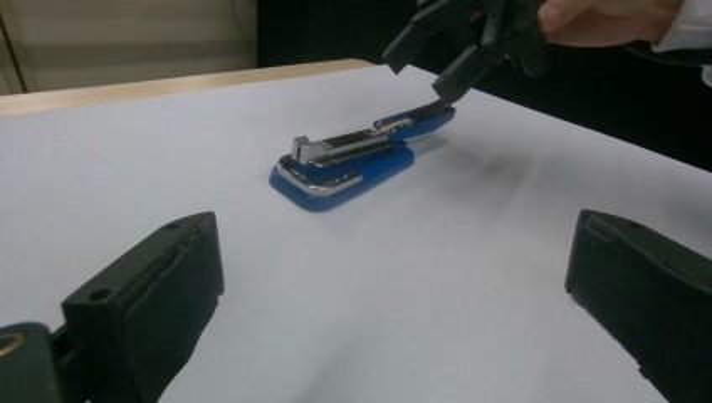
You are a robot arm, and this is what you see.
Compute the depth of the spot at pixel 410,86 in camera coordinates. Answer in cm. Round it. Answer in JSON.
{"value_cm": 56}

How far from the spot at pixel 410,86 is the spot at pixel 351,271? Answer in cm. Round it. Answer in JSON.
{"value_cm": 41}

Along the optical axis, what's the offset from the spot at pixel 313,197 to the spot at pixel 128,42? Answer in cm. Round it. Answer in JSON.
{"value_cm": 107}

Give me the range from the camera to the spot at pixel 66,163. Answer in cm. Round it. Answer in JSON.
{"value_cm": 25}

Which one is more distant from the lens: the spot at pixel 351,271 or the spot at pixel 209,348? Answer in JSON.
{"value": "spot at pixel 351,271"}

